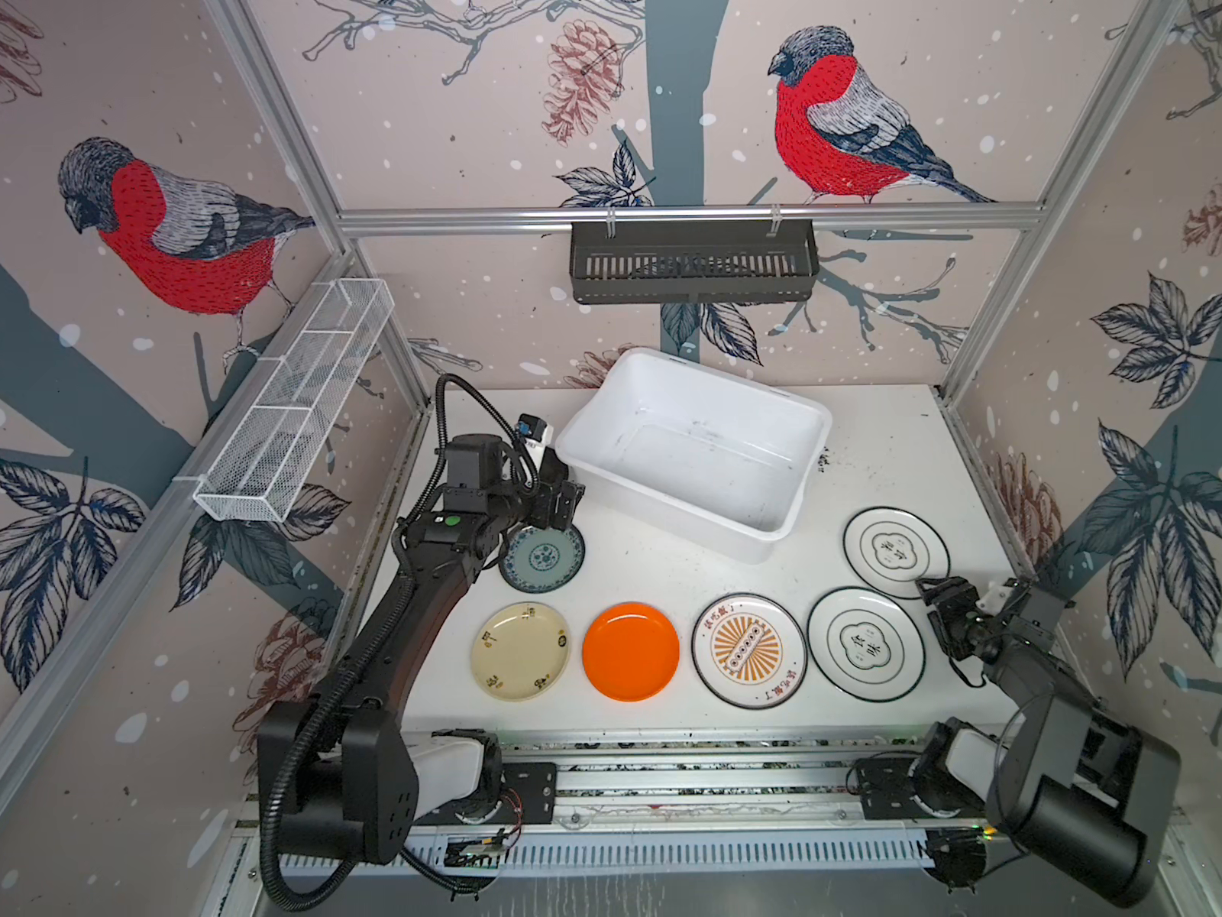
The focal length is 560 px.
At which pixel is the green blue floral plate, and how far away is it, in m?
(533, 560), 0.975 m
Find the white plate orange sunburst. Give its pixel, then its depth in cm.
(748, 648), 86.9 cm
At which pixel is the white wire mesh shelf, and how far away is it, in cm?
(311, 360), 85.4 cm
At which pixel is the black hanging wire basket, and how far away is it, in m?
(669, 262), 1.071 m
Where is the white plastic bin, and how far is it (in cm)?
(716, 456), 112.8 cm
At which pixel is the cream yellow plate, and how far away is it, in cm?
(522, 646), 87.6 cm
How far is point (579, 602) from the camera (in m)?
0.934
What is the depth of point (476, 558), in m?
0.594
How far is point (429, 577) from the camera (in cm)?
53.0
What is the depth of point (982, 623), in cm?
75.6
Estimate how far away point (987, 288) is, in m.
1.069
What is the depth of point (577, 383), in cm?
126.3
